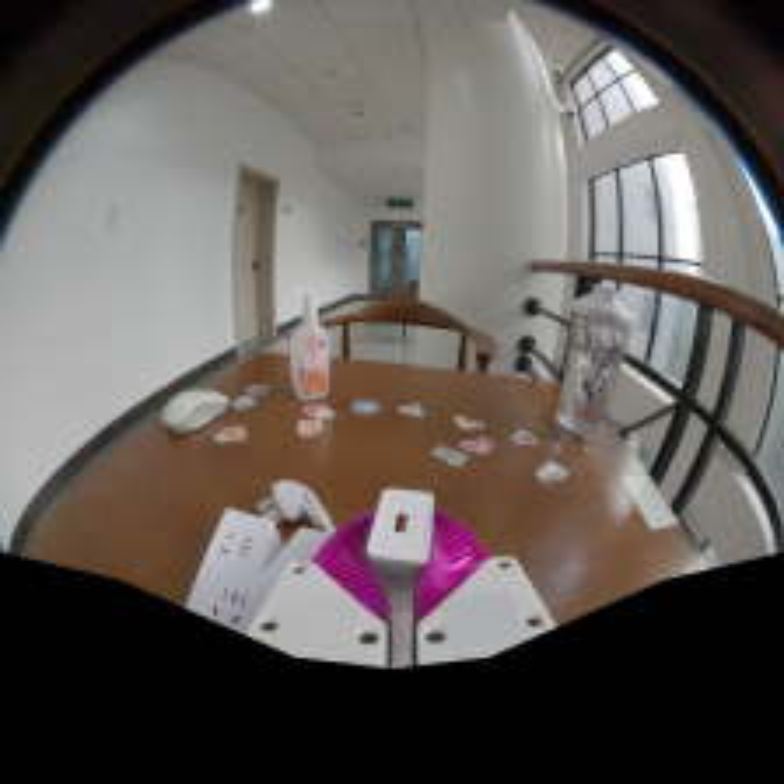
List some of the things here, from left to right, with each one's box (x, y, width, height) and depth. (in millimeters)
white computer mouse: [161, 388, 67, 46], 327 mm
white paper: [186, 508, 94, 122], 133 mm
small colorful sticker: [217, 427, 31, 17], 337 mm
white pump bottle: [290, 294, 39, 105], 402 mm
small colorful sticker: [298, 420, 24, 18], 369 mm
wooden chair: [322, 301, 175, 73], 1124 mm
small colorful sticker: [354, 399, 28, 17], 430 mm
small colorful sticker: [458, 438, 36, 17], 353 mm
clear plastic water bottle: [556, 284, 78, 154], 297 mm

